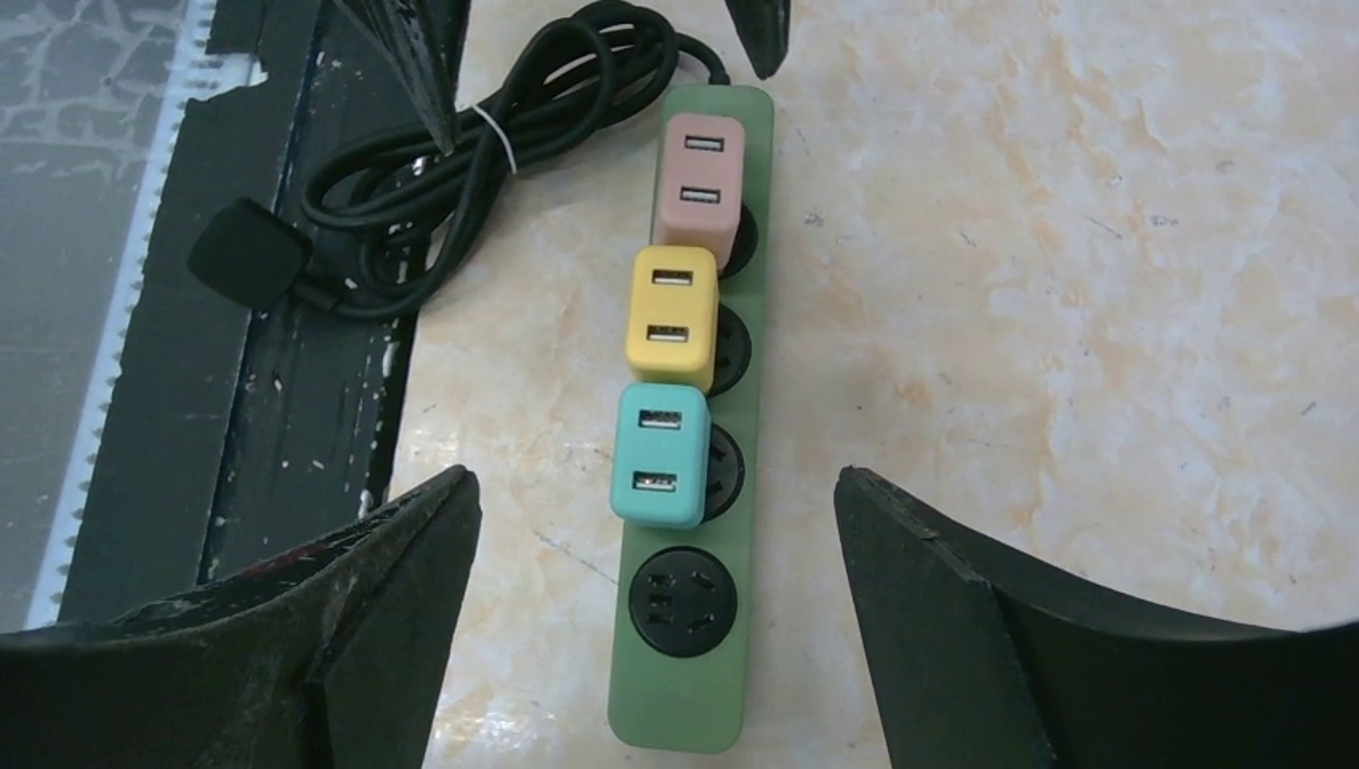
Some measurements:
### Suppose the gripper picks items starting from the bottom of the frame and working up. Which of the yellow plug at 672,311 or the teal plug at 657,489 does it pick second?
the yellow plug

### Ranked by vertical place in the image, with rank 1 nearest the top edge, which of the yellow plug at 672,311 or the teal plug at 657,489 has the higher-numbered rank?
the teal plug

